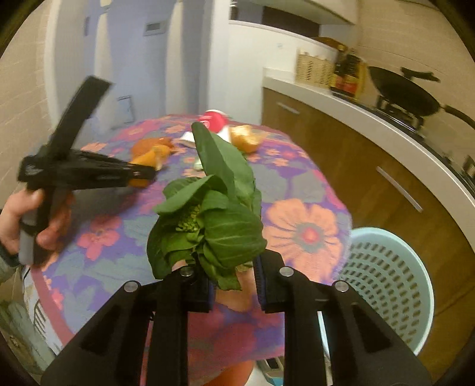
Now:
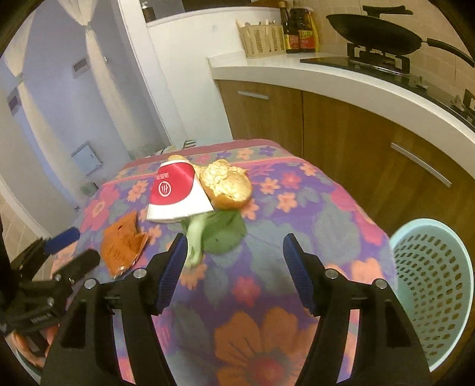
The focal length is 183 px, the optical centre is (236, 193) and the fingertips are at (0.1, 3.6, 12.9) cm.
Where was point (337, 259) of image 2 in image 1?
[303, 198]
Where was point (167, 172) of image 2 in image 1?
[210, 115]
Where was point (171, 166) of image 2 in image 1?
[214, 113]
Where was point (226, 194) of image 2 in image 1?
[243, 136]
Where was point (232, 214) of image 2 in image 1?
[241, 152]
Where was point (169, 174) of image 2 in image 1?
[211, 117]
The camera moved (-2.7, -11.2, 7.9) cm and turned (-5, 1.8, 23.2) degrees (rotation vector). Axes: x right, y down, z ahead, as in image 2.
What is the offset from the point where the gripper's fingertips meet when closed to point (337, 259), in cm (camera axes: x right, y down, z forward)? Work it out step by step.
In image 1: (303, 198)
Lens distortion: too large to triangulate
Depth ≈ 15.3 cm
Right of the camera ≈ 10.0 cm
Down from the camera ≈ 6.6 cm
Offset = (right, down, depth) − fingertips = (10.0, 6.6, 15.3) − (0.1, 3.6, 12.9) = (9.9, 3.0, 2.4) cm
Between the fingers? no
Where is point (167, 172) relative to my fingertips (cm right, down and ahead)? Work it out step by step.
In image 1: (210, 115)
Lens distortion: too large to triangulate
Depth ≈ 22.8 cm
Right of the camera ≈ -9.0 cm
Down from the camera ≈ -2.8 cm
Offset = (right, down, depth) − fingertips = (-9.0, -2.8, 22.8) − (0.1, 3.6, 12.9) = (-9.1, -6.4, 9.9) cm
Between the fingers? no
